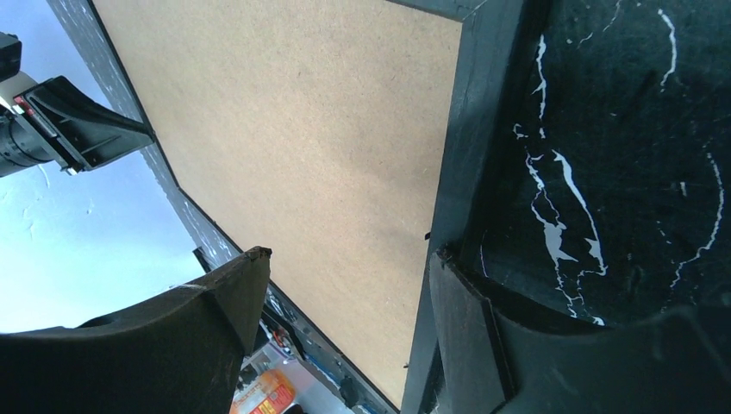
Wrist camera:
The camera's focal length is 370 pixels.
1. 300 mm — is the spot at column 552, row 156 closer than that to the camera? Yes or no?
yes
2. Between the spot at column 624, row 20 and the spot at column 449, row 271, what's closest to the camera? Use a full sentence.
Of the two, the spot at column 624, row 20 and the spot at column 449, row 271, the one nearest the camera is the spot at column 624, row 20.
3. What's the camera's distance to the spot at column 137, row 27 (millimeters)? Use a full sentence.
From where the picture was taken, the spot at column 137, row 27 is about 302 mm away.
